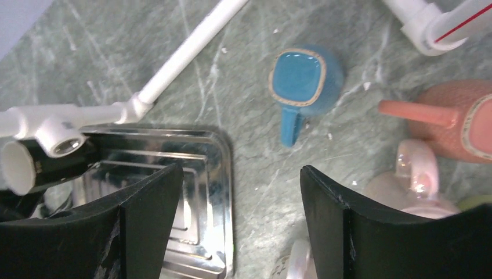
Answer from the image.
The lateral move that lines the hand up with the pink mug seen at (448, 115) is 0.164 m right.
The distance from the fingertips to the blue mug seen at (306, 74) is 0.118 m.
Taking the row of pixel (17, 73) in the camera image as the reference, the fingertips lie below it.
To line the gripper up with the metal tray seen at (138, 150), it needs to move 0.189 m left.
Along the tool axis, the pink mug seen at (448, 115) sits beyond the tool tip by 0.061 m.
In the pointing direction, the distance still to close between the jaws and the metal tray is 0.182 m.
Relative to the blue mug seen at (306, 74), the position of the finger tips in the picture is lower.
